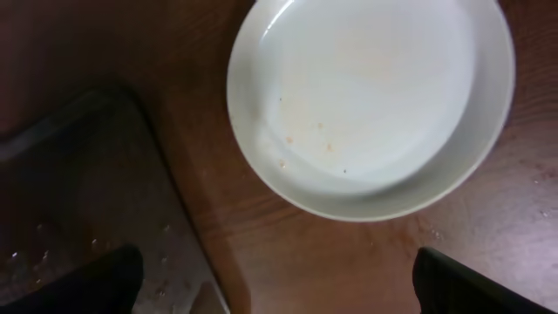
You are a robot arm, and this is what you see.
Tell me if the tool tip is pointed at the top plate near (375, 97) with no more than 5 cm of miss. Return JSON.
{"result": false}
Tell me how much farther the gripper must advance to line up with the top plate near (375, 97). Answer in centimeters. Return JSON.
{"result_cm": 14.5}
